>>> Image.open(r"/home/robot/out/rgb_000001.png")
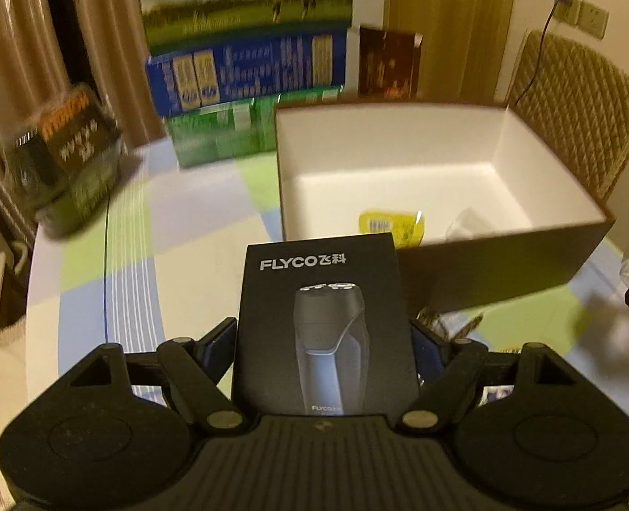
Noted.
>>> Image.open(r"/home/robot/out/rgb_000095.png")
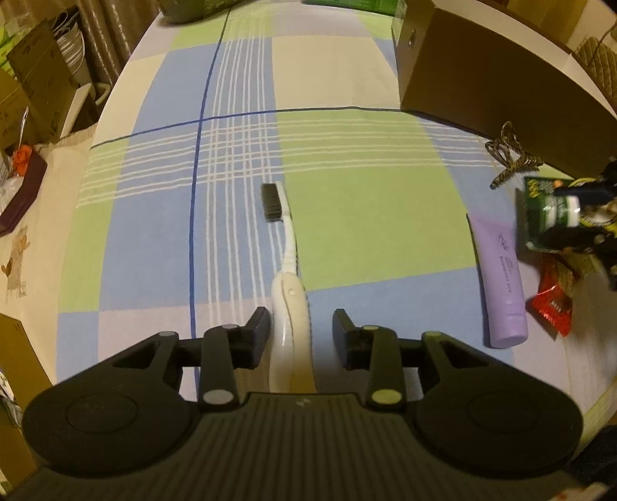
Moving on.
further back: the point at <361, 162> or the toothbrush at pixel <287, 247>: The point at <361, 162>
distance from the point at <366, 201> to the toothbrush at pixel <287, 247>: 2.8 inches
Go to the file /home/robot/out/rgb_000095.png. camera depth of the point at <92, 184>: 8.2 inches
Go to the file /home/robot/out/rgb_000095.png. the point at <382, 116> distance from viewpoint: 10.1 inches
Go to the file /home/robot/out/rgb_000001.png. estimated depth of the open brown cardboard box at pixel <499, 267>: 10.5 inches
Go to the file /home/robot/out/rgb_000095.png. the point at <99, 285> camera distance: 6.9 inches
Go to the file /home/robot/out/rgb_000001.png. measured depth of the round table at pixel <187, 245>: 15.3 inches
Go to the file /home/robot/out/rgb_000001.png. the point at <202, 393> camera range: 2.8 inches
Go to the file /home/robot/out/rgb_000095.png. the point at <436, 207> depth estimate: 8.5 inches
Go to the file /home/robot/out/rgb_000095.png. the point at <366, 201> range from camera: 8.5 inches
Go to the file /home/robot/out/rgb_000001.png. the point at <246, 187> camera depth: 17.9 inches
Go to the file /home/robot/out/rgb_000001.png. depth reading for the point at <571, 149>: 26.7 inches
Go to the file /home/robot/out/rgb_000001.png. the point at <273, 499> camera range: 1.6 inches
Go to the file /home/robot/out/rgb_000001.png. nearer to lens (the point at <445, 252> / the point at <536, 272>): The point at <445, 252>
